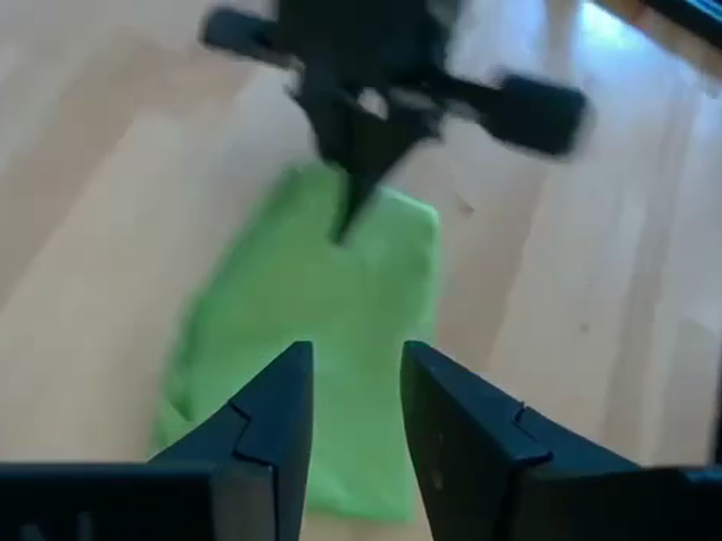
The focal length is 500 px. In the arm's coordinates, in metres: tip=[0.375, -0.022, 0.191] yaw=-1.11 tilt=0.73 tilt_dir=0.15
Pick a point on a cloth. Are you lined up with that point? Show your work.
Cloth: pixel (298, 287)
Where the gripper would land if it went straight down: (239, 426)
Gap right in the image ≈ 0.032 m
Gap up in the image ≈ 0.086 m
Image right, in the arm's axes = (cos(yaw), sin(yaw)) = (cos(-1.11), sin(-1.11)) = (0.445, -0.896)
Image up, in the arm's axes = (-sin(yaw), cos(yaw)) = (0.896, 0.445)
Move = gap right * image right + gap up * image up = 0.032 * (0.445, -0.896) + 0.086 * (0.896, 0.445) = (0.091, 0.010) m
New position = tip + move = (0.375, -0.022) + (0.091, 0.010) = (0.466, -0.012) m
Length of the move = sqrt(0.091^2 + 0.010^2) = 0.092 m
Lined up (within 0.02 m)? 0.092 >= 0.02, so no
